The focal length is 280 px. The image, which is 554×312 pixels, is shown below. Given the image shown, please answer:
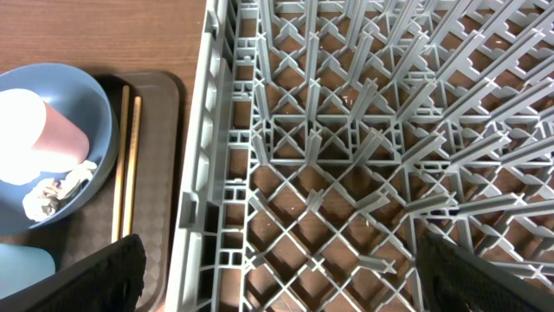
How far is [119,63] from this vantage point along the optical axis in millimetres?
395

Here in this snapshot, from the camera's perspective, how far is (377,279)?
0.948 ft

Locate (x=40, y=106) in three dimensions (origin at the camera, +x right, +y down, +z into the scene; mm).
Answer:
(-229, -48, 273)

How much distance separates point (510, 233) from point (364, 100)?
0.207 m

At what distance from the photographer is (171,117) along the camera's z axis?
1.186 ft

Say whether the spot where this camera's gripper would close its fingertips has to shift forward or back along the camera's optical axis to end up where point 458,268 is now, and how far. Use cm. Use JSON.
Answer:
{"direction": "back", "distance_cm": 2.0}

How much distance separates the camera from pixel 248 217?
0.995 ft

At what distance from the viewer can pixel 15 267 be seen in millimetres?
262

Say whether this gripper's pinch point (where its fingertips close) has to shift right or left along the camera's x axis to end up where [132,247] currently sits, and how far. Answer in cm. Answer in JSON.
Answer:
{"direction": "left", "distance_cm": 4.5}

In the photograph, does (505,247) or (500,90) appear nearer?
(505,247)

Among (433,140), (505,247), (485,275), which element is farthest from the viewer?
(505,247)

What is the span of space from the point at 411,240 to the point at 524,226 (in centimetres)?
12.1

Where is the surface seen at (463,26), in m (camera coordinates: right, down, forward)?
(0.241, -0.163, 0.354)

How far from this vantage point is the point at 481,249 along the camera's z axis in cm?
28.4

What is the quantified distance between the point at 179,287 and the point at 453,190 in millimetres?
288

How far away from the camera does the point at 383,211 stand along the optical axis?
0.310m

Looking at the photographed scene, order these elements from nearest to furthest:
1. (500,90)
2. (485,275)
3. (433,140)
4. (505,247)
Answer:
(485,275), (433,140), (505,247), (500,90)

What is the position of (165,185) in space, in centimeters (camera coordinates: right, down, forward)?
(-12.9, 3.7, 33.4)

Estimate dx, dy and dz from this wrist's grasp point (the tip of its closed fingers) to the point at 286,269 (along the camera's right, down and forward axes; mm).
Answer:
(14, 88, 204)

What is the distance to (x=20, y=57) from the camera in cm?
40.9

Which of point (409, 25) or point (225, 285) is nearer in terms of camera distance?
point (225, 285)

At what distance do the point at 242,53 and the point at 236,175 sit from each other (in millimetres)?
163

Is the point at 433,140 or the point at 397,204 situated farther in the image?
the point at 397,204

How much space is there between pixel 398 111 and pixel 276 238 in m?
0.197

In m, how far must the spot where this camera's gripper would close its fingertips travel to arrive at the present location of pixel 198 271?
0.183

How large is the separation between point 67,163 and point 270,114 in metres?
0.240

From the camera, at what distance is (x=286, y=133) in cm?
32.0
